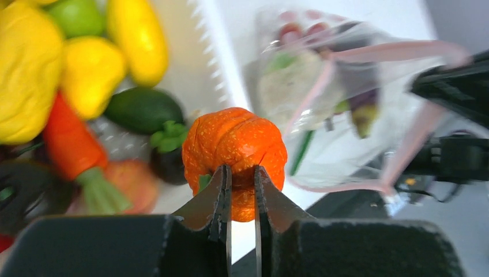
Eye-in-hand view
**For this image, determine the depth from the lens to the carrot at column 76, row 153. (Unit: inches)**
Maybe 8.8 in.

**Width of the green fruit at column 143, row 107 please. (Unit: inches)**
2.1 in

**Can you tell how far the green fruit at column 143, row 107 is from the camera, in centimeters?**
Roughly 27.8 cm from the viewpoint.

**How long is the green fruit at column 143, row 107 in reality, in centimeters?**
Roughly 8.4 cm at its longest.

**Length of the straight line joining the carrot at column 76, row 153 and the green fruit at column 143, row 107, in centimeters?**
My estimate is 8.3 cm.

